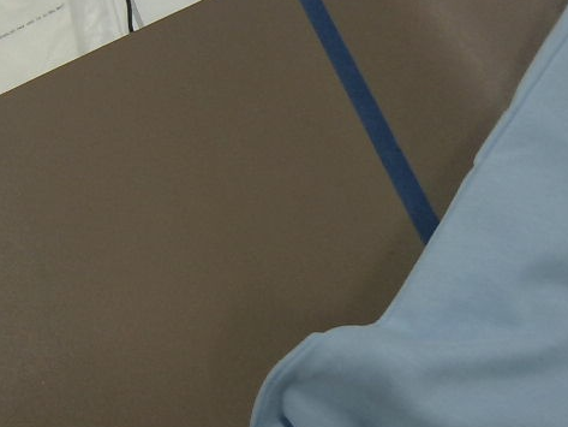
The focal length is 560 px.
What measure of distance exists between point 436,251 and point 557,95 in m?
0.09

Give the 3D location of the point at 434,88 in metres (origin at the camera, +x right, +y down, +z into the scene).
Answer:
(0.070, -0.058, 0.259)

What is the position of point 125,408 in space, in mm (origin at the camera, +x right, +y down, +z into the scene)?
(-68, 84, 243)

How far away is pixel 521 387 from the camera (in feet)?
0.69

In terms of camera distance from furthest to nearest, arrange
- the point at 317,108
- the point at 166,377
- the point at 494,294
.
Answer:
the point at 317,108
the point at 166,377
the point at 494,294

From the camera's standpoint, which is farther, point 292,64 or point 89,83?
point 89,83

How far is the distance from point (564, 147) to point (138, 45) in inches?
8.78

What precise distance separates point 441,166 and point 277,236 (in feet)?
0.26

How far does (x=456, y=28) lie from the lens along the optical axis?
0.27 meters

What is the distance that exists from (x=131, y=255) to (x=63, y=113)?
9.7 centimetres

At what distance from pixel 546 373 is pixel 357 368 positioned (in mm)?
70

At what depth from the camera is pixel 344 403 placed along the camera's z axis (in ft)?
0.72

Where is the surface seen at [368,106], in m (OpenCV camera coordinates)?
(0.040, -0.051, 0.264)

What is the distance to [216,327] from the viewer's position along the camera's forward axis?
246 mm

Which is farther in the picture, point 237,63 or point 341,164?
point 237,63

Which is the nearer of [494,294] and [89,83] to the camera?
[494,294]

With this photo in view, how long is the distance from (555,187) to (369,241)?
0.262ft

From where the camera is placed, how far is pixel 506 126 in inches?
9.60

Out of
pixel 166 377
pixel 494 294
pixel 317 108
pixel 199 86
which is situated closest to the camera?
pixel 494 294

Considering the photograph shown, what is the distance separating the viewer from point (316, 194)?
25.5 centimetres

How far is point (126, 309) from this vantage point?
25.8 cm

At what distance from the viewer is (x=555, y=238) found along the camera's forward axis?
0.736ft

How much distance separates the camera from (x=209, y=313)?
24.8 cm
